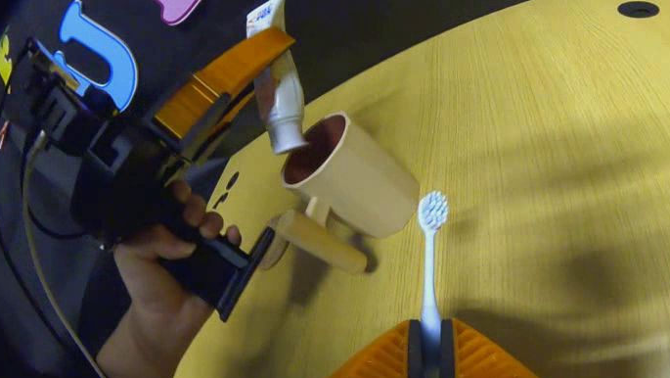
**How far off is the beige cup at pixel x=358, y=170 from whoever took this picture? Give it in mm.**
234 millimeters

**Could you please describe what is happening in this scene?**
A hand holds a black and orange gripper that has a white tube in its jaws, above a beige mug on a light wooden table. A second orange gripper at the bottom of the view holds a white toothbrush. The background is dark, with some colorful shapes near the upper left.

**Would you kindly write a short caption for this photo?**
Two grippers with a toothbrush and tube

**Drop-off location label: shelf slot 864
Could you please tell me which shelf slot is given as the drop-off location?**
Shelf slot 864

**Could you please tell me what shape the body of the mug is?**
The body of the mug is roughly cylindrical.

